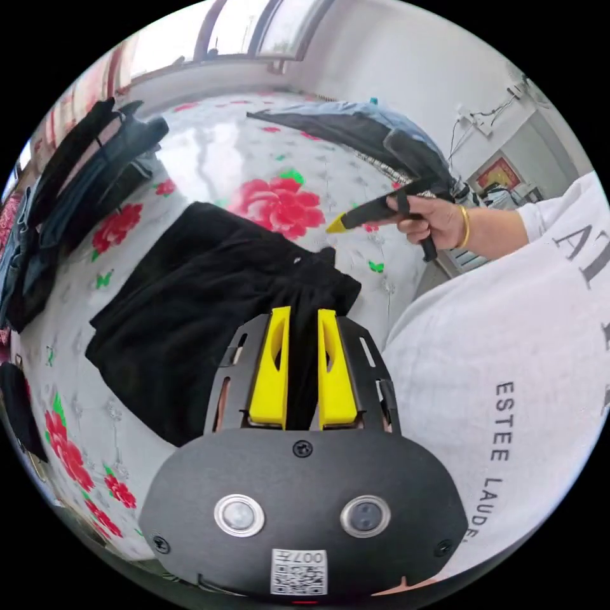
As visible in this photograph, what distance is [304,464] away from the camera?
4.2 centimetres

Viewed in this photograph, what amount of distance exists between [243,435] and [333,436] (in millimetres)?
30

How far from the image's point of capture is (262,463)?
0.041 meters

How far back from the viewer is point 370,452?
0.044m

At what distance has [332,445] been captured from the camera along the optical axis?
0.154 feet

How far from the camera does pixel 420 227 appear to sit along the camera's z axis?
0.201 meters

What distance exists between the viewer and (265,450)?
0.045 m

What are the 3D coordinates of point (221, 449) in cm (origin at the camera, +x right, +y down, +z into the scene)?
(-2.7, 4.5, 4.3)

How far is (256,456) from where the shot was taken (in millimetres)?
43

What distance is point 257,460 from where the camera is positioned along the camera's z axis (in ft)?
0.137

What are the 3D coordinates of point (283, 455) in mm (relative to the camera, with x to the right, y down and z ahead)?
(-7, 45, 44)

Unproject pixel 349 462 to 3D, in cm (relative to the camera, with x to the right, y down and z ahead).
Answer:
(1.3, 4.7, 4.2)

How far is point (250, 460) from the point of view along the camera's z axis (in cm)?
4.1

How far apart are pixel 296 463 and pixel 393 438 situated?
34mm
